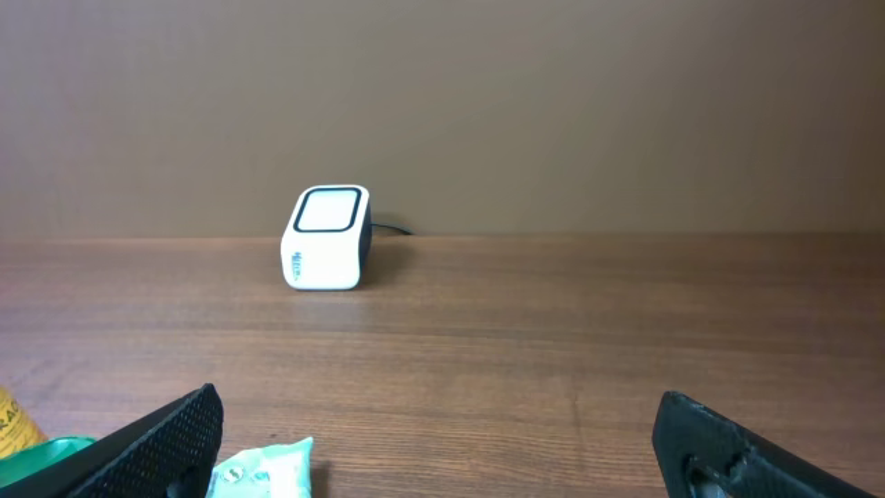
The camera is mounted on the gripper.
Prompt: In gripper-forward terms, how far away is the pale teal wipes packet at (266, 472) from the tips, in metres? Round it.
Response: about 0.12 metres

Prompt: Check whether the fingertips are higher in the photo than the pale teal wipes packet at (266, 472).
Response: yes

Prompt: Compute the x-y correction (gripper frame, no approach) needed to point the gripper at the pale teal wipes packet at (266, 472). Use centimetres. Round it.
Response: left 10 centimetres, down 16 centimetres

